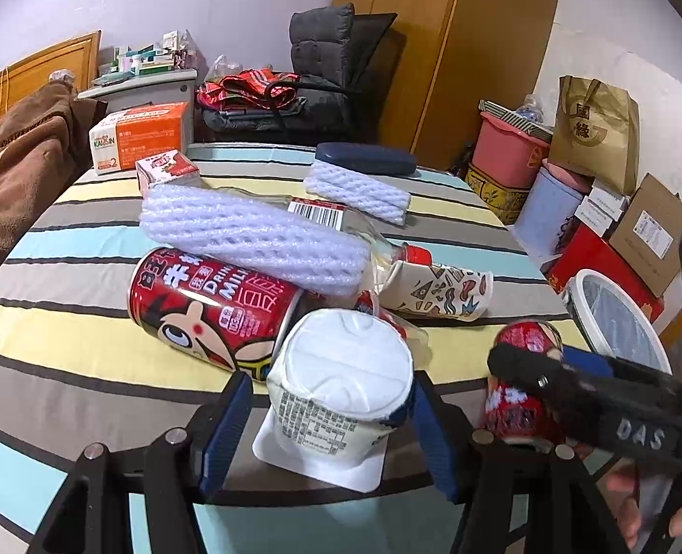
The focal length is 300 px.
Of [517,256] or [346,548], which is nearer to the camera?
[346,548]

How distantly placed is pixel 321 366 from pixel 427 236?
235 millimetres

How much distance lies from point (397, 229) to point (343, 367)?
0.22m

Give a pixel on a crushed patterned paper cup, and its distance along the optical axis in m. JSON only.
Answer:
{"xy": [435, 290], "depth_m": 0.170}

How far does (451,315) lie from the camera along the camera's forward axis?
18.5cm

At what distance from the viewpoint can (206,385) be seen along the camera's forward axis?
5.28 inches

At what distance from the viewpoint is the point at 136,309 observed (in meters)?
0.12

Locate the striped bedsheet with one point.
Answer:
[39,353]

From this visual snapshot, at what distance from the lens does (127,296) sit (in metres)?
0.12

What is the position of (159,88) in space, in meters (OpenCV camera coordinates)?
(-0.531, -0.583, 0.648)

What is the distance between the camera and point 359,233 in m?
0.16

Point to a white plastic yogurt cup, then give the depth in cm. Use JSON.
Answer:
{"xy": [340, 392], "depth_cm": 8.0}

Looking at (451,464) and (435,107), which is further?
(435,107)

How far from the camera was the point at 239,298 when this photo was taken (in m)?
0.12

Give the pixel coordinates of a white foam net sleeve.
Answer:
[254, 246]

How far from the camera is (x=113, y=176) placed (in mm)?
277

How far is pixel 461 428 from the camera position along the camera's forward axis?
0.07m

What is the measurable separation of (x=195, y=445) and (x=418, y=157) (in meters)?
0.97

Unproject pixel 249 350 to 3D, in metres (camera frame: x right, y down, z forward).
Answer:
(-0.038, 0.030, 0.118)

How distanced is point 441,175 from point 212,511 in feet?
1.64

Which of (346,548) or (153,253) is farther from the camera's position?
(153,253)
